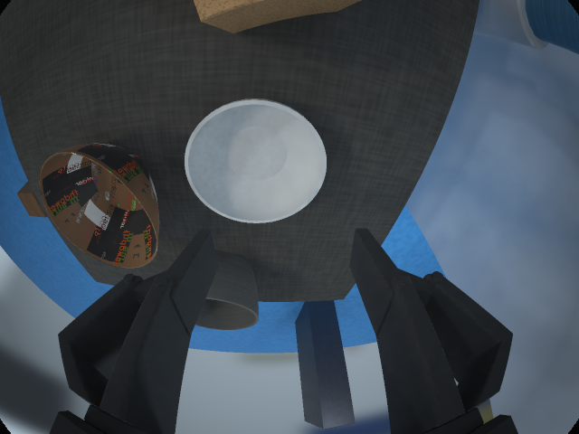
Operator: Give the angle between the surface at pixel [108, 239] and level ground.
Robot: 67°
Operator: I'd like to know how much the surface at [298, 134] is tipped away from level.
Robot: 34°
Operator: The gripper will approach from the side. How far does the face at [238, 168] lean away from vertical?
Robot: 89°
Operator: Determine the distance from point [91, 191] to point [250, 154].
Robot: 7.6 inches
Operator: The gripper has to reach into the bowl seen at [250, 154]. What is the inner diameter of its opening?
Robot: 4.1 inches
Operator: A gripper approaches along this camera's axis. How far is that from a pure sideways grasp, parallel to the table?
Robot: 46°
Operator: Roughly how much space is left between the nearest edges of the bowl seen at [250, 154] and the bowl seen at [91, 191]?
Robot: 1.3 inches
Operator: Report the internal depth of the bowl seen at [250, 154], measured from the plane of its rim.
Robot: 1.1 inches
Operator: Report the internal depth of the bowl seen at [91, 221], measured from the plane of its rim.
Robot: 2.4 inches
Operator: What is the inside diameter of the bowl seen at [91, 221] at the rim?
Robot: 5.4 inches
